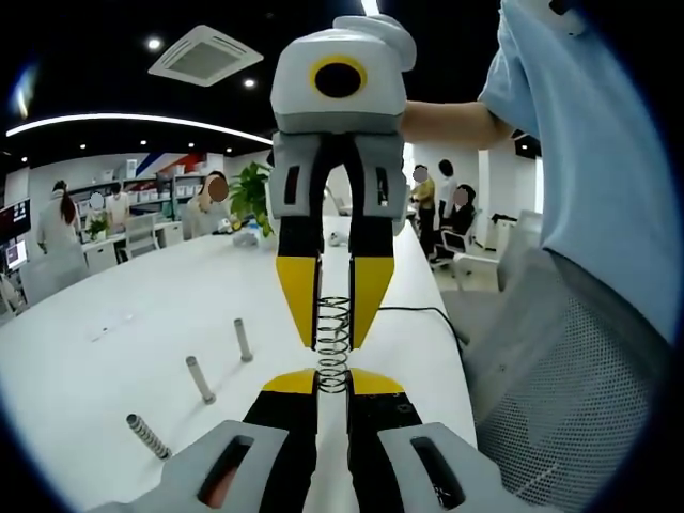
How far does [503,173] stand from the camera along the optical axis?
10.251 feet

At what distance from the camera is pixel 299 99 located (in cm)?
9.7

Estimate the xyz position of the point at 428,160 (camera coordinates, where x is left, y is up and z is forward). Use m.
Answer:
(-2.122, 2.409, 4.493)

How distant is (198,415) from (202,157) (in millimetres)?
6984

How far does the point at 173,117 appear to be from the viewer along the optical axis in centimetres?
286.1

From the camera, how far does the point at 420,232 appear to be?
3.356 meters

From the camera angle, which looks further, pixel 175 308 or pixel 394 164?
pixel 175 308

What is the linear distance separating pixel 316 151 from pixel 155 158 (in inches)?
255.64

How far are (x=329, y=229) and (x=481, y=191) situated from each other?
3884mm

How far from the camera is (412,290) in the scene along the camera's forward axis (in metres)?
0.462

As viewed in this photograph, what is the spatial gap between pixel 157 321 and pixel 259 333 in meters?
0.217

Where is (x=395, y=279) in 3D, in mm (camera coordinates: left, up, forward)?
(-143, -33, 524)

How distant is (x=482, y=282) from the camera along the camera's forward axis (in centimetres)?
232.8

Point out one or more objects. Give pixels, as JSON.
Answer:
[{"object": "sprung pin", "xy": [148, 436]}]

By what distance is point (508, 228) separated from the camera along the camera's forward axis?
286.5 cm

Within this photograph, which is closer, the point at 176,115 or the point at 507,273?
the point at 507,273

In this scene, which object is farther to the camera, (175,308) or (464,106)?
(175,308)

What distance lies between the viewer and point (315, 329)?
0.108 meters
